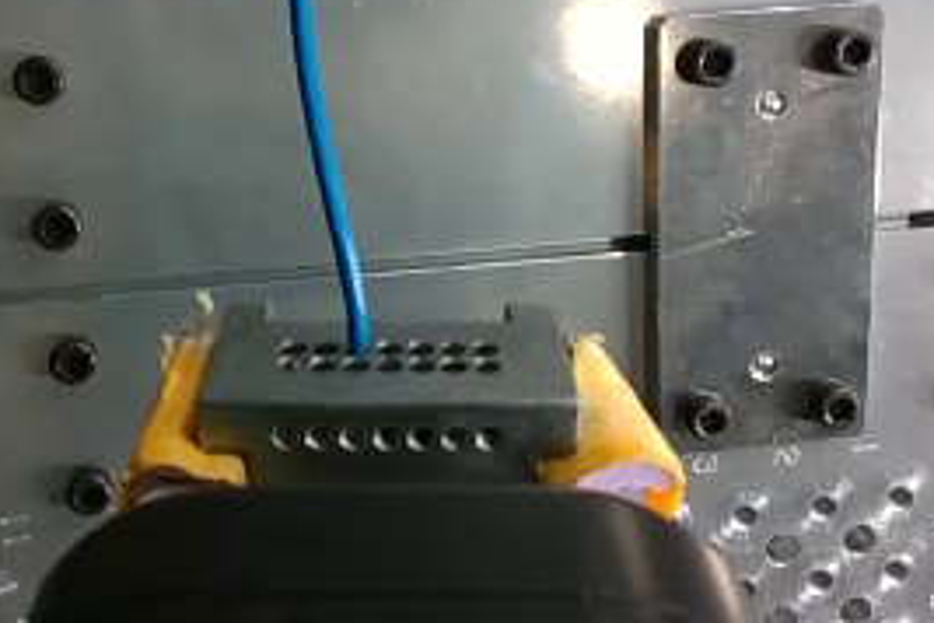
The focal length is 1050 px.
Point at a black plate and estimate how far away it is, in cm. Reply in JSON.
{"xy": [760, 257], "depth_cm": 23.7}
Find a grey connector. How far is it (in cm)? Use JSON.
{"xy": [386, 390], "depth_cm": 11.3}
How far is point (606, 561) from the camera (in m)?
0.077
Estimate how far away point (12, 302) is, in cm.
22.5
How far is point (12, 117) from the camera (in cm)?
21.7
